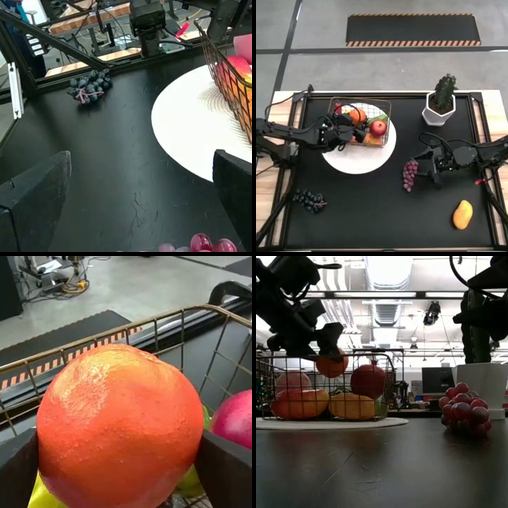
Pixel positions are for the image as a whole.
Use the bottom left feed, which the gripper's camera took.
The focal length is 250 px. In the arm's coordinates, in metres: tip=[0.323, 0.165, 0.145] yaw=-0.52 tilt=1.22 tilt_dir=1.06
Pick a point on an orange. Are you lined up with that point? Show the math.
Orange: at (119, 428)
Going straight down, the gripper lands at: (117, 439)
Gap right in the picture ≈ -0.001 m
Gap up in the picture ≈ -0.017 m, after correcting for the viewing angle (in raw pixels, the point is above the landing spot)
Picture right, in the arm's axes = (cos(yaw), sin(yaw)) = (cos(-0.52), sin(-0.52)) = (0.868, -0.497)
Picture up, in the arm's axes = (-sin(yaw), cos(yaw)) = (0.497, 0.868)
Move = gap right · picture right + gap up · picture up = -0.001 · (0.868, -0.497) + (-0.017) · (0.497, 0.868) = (-0.009, -0.014) m
New position = tip + move = (0.323, 0.165) + (-0.009, -0.014) = (0.314, 0.151) m
Distance to move = √((-0.009)² + (-0.014)²) = 0.017 m
Lined up (within 0.02 m)? 0.017 < 0.02, so yes
